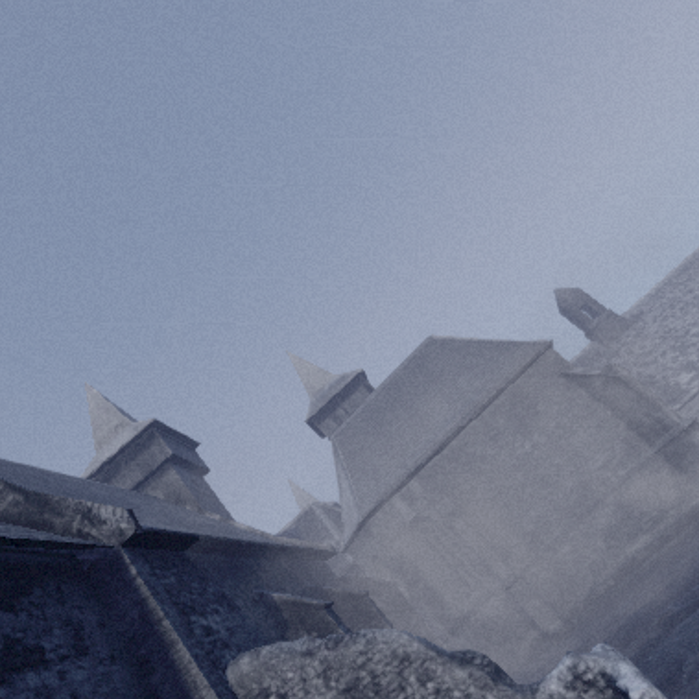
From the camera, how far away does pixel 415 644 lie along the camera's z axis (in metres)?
7.45

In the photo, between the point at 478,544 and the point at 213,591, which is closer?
the point at 213,591

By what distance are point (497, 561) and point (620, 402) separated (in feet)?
23.4

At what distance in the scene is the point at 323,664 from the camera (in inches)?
298

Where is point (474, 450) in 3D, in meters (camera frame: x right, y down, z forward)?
(4.79, 4.16, 23.65)

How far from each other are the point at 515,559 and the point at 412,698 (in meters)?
16.3

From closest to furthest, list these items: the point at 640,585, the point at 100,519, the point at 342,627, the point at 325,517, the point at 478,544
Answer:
the point at 100,519 < the point at 342,627 < the point at 640,585 < the point at 478,544 < the point at 325,517

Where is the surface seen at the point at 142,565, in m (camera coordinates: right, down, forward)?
(-3.15, 3.32, 8.37)

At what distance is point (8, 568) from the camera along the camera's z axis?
6681 millimetres

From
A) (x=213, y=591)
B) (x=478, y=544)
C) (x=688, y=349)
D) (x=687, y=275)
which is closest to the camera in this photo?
(x=213, y=591)

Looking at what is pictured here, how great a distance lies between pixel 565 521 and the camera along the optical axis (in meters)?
22.1

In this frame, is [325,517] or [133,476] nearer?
[133,476]

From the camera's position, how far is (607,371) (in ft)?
73.1

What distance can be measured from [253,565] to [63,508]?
564 centimetres

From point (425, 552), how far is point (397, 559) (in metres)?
1.18

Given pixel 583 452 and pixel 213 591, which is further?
pixel 583 452

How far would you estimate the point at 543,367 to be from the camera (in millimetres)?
23641

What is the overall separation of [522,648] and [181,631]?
683 inches

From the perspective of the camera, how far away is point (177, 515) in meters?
16.9

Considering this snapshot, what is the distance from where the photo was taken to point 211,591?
32.2 feet

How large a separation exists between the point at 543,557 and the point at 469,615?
3489 millimetres

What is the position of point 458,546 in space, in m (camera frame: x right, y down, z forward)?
(4.14, 7.85, 23.02)

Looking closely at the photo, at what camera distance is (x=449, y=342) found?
27526 mm
